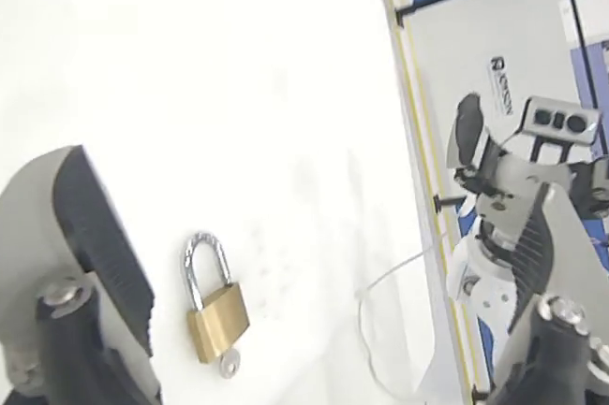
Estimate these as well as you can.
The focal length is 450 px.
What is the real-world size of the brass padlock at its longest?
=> approximately 0.101 m
